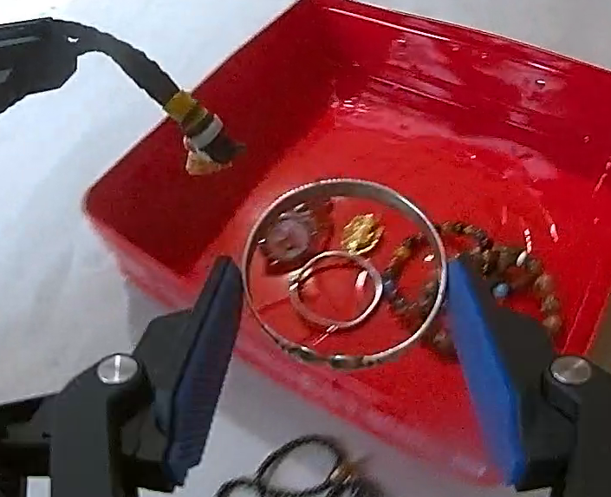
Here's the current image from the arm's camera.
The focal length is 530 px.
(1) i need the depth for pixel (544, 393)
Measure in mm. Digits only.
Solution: 78
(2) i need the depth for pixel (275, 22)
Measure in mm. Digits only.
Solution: 335
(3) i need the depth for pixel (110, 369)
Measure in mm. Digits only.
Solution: 78
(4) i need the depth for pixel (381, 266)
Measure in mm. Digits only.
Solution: 297
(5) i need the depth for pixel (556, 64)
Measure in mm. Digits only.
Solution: 281
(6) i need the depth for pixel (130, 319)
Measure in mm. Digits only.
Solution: 299
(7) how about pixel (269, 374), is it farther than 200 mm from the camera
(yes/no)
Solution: yes
